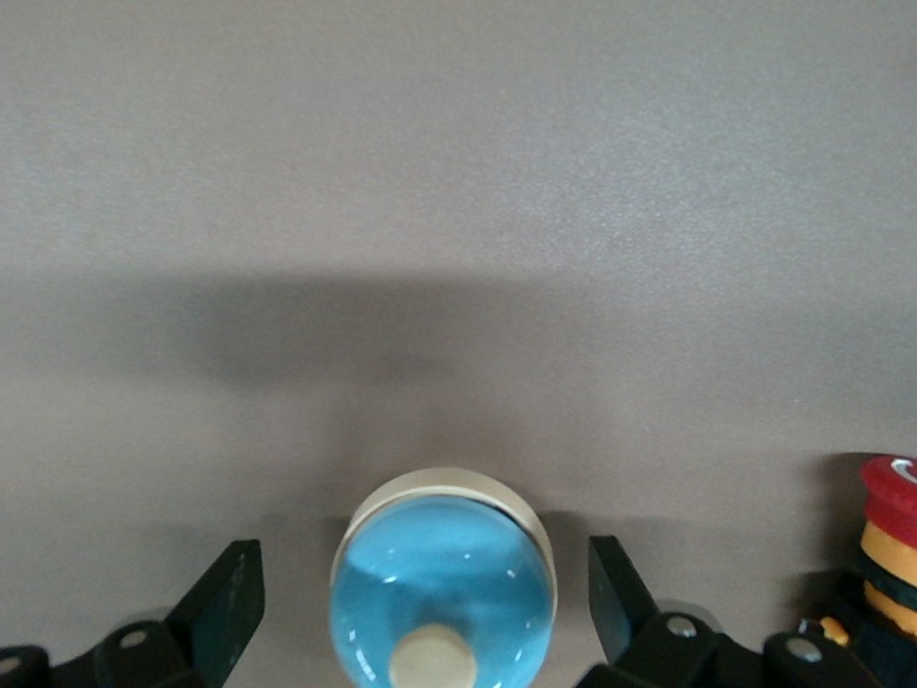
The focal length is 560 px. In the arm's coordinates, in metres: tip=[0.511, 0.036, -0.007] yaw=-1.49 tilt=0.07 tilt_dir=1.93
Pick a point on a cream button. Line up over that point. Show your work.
Cream button: at (433, 660)
Where the gripper would land: (425, 548)
Gap right in the image ≈ 0.007 m
Gap up in the image ≈ -0.003 m
Image right, in the arm's axes = (cos(yaw), sin(yaw)) = (cos(-1.49), sin(-1.49)) = (0.081, -0.997)
Image up, in the arm's axes = (-sin(yaw), cos(yaw)) = (0.997, 0.081)
Move = gap right × image right + gap up × image up = 0.007 × (0.081, -0.997) + (-0.003) × (0.997, 0.081) = (-0.002, -0.007) m
Goal = tip + move = (0.511, 0.036) + (-0.002, -0.007) = (0.509, 0.029) m
Distance to move = √((-0.002)² + (-0.007)²) = 0.007 m
Lined up before the move (within 0.02 m)? 0.007 < 0.02, so yes
